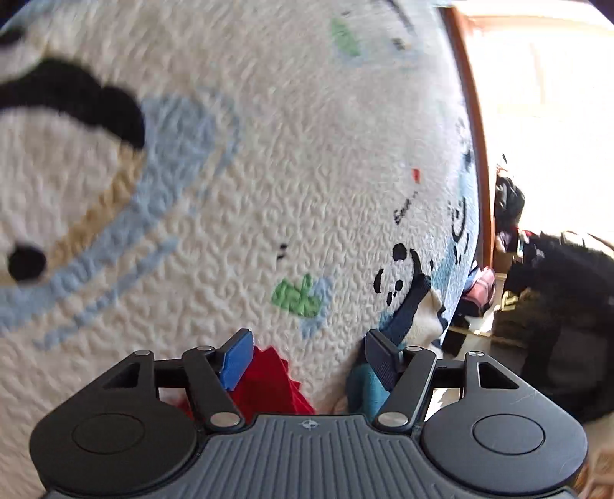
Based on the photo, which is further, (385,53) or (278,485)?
(385,53)

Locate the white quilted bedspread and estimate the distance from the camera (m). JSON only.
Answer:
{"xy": [250, 173], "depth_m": 0.231}

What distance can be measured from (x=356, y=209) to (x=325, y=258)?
79 millimetres

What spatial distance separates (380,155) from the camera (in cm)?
37.4

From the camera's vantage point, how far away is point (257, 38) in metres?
0.203

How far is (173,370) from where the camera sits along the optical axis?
0.282 feet

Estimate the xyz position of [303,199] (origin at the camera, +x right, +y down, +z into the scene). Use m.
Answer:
(-0.008, -0.068, 0.281)

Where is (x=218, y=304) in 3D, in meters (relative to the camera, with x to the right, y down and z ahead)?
(-0.077, 0.031, 0.227)

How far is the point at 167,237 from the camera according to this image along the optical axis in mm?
187

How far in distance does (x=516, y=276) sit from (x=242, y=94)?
1.423 metres

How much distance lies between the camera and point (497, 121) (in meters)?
1.534

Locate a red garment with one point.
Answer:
[269,384]

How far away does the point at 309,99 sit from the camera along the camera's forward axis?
0.865 feet

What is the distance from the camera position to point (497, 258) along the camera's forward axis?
1.539 meters

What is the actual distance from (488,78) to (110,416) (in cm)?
220.4

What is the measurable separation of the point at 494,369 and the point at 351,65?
14.73 inches

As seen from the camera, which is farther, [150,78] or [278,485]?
[150,78]

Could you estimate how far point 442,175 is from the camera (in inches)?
23.07

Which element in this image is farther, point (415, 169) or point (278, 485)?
point (415, 169)
